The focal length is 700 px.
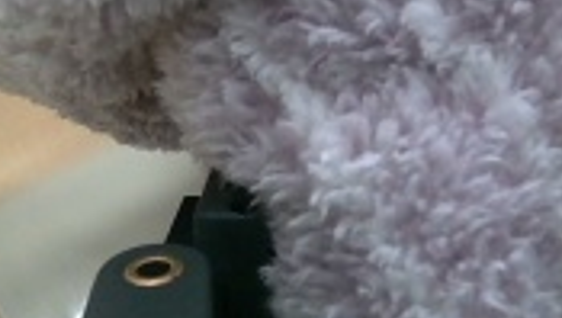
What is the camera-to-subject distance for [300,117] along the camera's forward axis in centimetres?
6.8

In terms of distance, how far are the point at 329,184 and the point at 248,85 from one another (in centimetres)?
1.3

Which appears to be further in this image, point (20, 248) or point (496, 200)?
point (20, 248)

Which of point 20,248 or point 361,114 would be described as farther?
point 20,248

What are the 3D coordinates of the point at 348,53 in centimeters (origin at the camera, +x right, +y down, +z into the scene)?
(0.7, -1.0, 6.7)

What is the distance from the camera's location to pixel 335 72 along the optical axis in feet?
0.222

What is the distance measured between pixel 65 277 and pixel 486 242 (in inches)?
4.21

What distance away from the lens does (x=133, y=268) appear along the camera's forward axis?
0.250 ft

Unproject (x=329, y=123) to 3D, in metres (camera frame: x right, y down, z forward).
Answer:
(0.005, -0.003, 0.068)

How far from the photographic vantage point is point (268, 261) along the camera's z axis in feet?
0.246

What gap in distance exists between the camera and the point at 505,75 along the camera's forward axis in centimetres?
6.8

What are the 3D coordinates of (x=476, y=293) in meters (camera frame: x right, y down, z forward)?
(0.019, 0.013, 0.067)

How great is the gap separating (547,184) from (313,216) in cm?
2.3

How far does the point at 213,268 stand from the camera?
76 millimetres

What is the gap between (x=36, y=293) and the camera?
0.487ft

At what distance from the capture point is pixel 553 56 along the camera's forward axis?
6.8cm

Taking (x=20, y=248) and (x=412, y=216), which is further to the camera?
(x=20, y=248)

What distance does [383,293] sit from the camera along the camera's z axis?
6.8 centimetres

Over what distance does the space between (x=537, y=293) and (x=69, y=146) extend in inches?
4.97

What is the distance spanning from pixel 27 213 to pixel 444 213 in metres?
0.117
